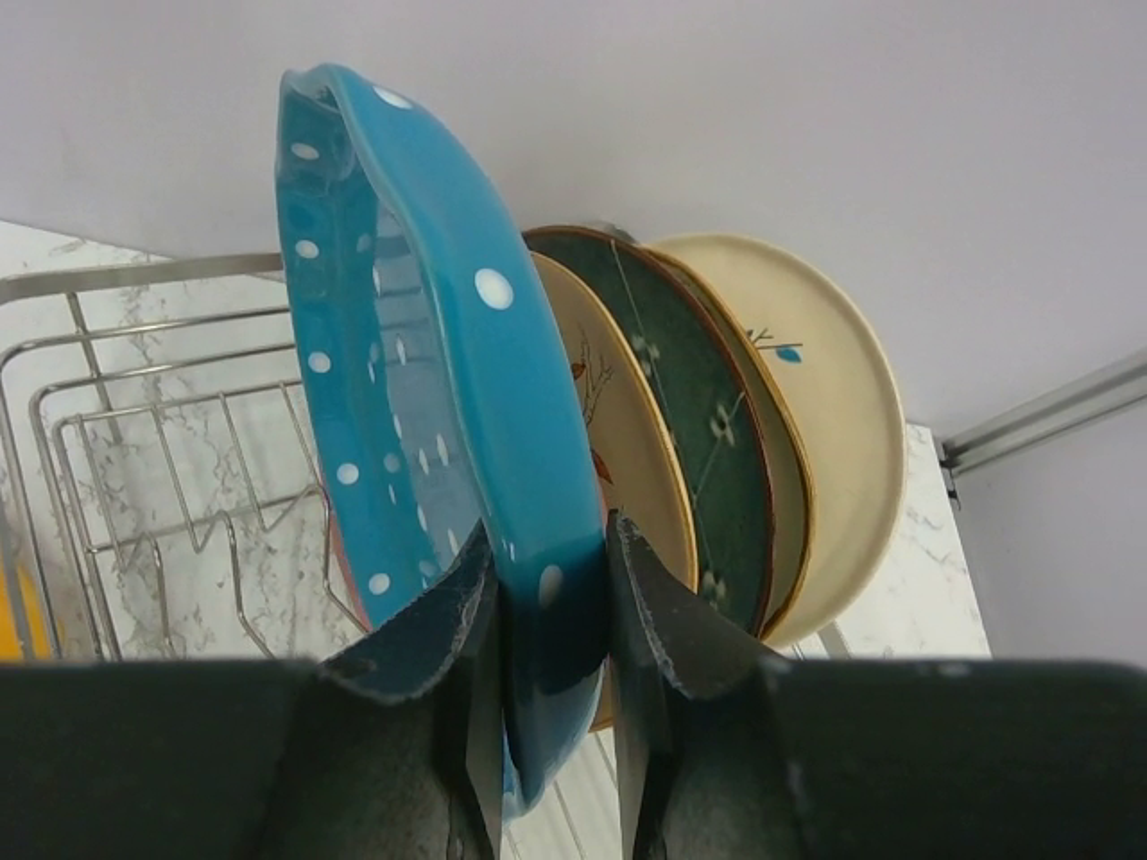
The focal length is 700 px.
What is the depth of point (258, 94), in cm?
29.9
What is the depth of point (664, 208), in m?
0.369
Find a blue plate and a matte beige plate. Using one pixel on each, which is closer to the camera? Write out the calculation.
Blue plate: at (404, 457), depth ≈ 23.6 cm
Matte beige plate: at (821, 353), depth ≈ 30.5 cm
Depths: 23.6 < 30.5
Closer to the camera: blue plate
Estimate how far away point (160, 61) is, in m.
0.283
